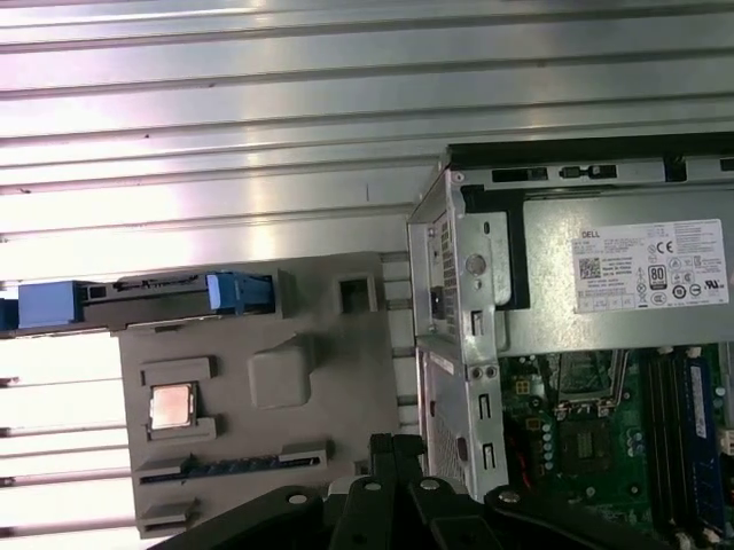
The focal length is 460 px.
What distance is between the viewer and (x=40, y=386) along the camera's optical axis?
0.371 metres

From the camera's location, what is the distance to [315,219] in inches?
15.06

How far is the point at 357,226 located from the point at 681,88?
1.020 feet

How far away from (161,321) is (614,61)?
16.56 inches

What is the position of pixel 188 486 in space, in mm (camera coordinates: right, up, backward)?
(-141, -165, -362)

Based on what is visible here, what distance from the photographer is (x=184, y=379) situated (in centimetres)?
35.9

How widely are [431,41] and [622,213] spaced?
0.823ft

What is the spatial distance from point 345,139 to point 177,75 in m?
0.154

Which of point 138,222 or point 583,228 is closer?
point 583,228

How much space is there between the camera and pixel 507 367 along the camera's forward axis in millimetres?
359

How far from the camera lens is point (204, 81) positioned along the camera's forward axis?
1.266ft

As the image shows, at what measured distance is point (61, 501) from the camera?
0.368m

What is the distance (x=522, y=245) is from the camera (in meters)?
0.213

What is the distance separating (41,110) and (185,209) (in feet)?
0.491

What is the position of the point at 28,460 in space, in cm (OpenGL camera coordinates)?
(-27.5, -14.7, -36.9)

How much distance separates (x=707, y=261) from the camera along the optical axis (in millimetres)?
225

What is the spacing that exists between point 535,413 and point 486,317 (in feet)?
0.626

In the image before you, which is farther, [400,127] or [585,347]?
[400,127]

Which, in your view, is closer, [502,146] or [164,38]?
[502,146]

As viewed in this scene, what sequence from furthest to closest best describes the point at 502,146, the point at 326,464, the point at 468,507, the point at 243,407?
1. the point at 243,407
2. the point at 326,464
3. the point at 502,146
4. the point at 468,507

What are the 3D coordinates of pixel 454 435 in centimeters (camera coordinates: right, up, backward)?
(4.8, -8.2, -23.9)

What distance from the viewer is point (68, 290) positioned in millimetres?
217

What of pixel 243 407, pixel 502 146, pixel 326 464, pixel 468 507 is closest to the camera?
pixel 468 507
